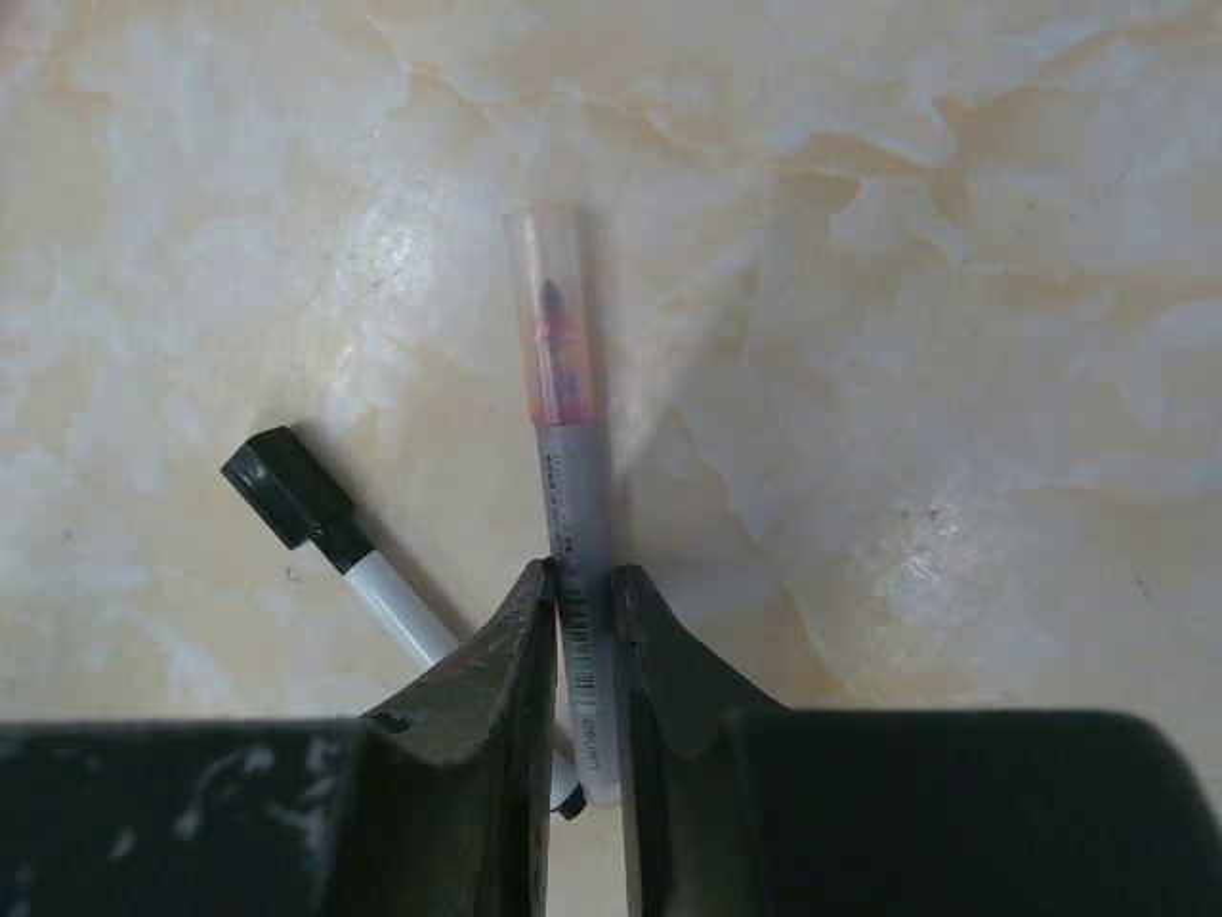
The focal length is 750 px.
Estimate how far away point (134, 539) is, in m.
0.18
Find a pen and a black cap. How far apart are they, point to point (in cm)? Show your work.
Pen: pixel (541, 234), depth ≈ 13.7 cm
Black cap: pixel (273, 469), depth ≈ 15.1 cm
Gap across the image ≈ 7.0 cm
Depth gap = 15.1 − 13.7 = 1.4 cm
Straight-line distance = √(gap across the image² + depth gap²) = √(7.0² + 1.4²) = 7.1 cm
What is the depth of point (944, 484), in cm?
13.5
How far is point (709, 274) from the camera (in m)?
0.14
